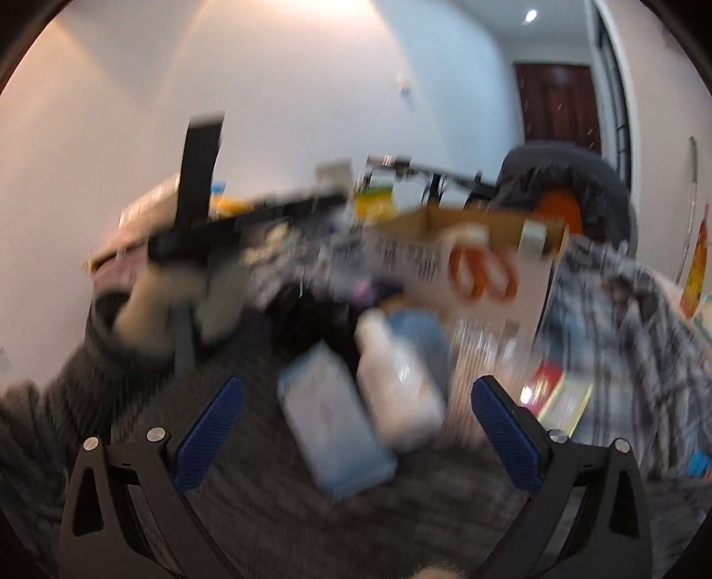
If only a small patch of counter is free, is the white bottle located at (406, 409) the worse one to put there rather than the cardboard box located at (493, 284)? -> no
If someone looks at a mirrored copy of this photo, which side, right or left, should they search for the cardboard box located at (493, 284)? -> left
